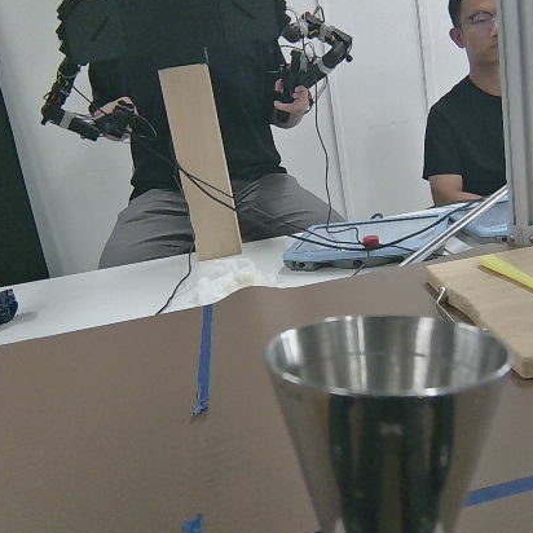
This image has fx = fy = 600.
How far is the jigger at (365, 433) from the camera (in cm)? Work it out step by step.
Physical size ≈ 5.0 cm
Edge pixels: (289, 433), (487, 433)
Size in pixels = 487 - 289 = 198 px
Depth = focal length * physical size / size in pixels = 600 * 5.0 / 198 = 15.2 cm
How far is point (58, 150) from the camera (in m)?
2.335
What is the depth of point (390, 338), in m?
0.187
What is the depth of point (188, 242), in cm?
150.2
